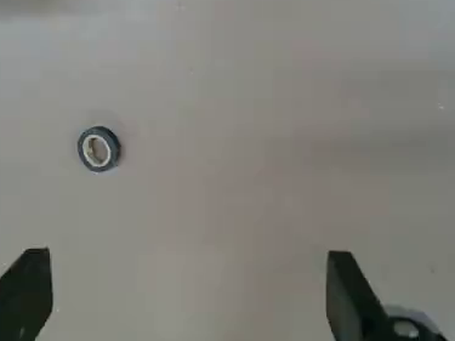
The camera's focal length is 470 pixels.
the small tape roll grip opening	5.3 cm
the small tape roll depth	58.6 cm
